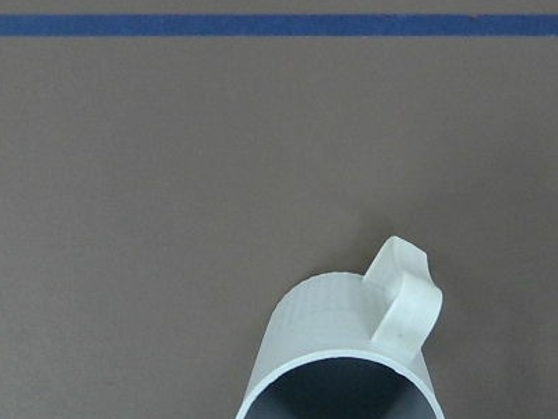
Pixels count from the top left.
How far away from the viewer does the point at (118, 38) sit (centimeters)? 30.9 cm.
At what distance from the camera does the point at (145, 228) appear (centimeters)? 33.0 cm.
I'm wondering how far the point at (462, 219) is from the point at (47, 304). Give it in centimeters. 21.6 cm.
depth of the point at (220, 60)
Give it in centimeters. 30.7 cm.
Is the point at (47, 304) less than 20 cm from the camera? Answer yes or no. No.
